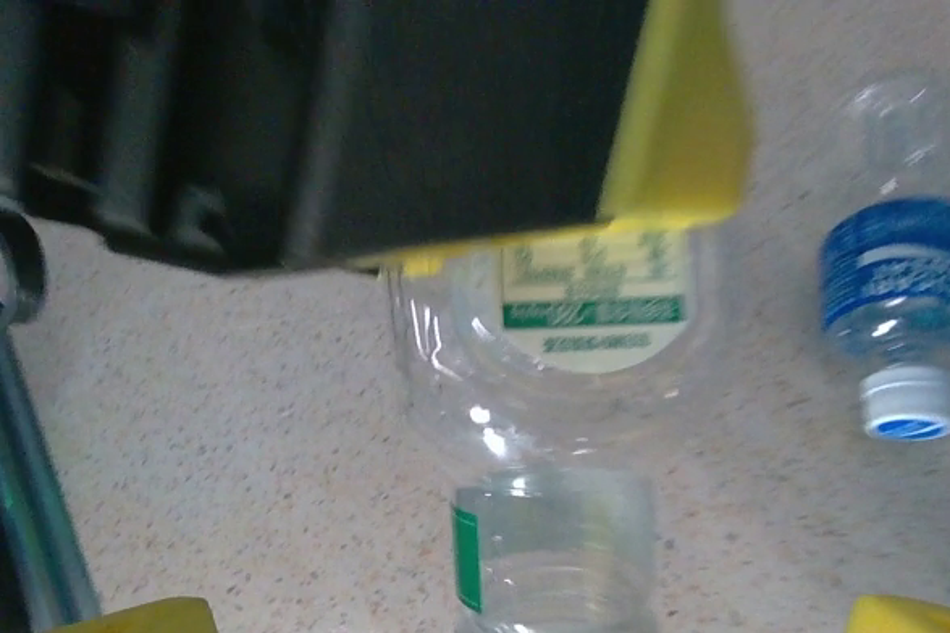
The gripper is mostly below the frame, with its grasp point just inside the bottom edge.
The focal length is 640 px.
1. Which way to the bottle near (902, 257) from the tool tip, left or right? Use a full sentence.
Relative to the end effector, the bottle near (902, 257) falls on the right.
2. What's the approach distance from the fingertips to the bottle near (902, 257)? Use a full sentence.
The forward distance from the fingertips along the gripper's axis to the bottle near (902, 257) is 6.9 in.
